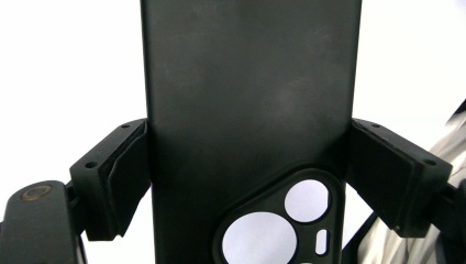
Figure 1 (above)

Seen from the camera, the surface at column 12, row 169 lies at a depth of 0.183 m.
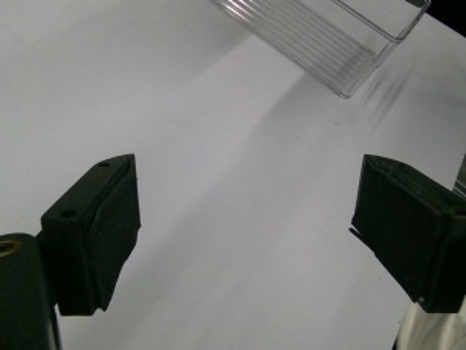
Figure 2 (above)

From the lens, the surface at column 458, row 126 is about 0.356 m away.
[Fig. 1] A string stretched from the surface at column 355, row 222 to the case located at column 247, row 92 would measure 0.178 m.
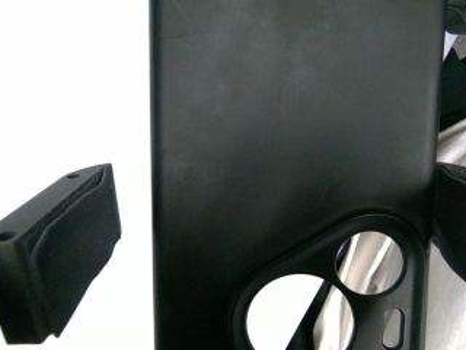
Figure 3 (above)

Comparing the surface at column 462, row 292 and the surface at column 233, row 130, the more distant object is the surface at column 462, row 292.
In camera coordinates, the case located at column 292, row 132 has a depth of 0.076 m.
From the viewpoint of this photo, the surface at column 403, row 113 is 0.077 m away.
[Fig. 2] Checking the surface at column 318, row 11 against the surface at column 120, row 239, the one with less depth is the surface at column 120, row 239.
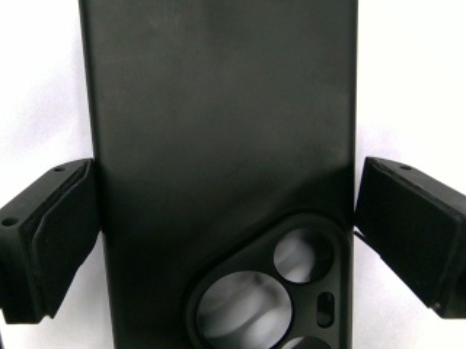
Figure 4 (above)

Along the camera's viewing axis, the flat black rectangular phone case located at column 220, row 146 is 0.085 m out.
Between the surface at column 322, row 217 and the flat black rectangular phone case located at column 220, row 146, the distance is 0.035 m.
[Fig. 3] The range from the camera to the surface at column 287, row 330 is 0.200 m.
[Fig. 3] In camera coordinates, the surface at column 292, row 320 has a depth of 0.200 m.
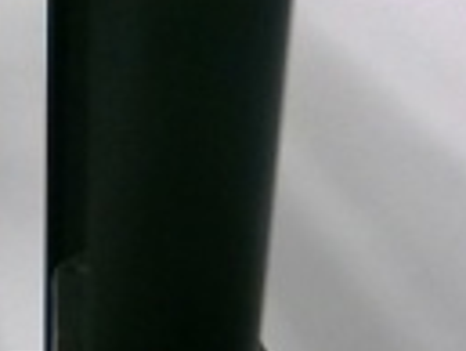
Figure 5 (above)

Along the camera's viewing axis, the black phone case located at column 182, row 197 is 0.055 m out.
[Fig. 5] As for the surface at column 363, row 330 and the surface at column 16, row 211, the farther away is the surface at column 16, row 211.
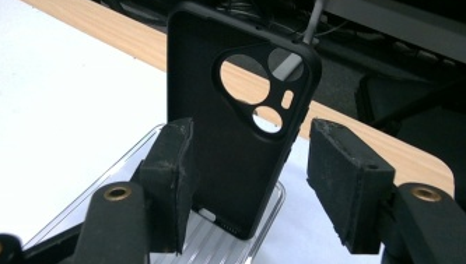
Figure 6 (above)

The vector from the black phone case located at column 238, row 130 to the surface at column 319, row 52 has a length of 1.667 m.
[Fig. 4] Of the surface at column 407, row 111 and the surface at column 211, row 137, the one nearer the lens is the surface at column 211, row 137.
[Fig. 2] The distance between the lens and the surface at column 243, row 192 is 0.245 m.
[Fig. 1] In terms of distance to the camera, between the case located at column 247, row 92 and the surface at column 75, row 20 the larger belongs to the surface at column 75, row 20.
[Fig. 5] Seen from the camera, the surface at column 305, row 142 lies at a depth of 0.259 m.
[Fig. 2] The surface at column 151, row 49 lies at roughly 0.289 m from the camera.
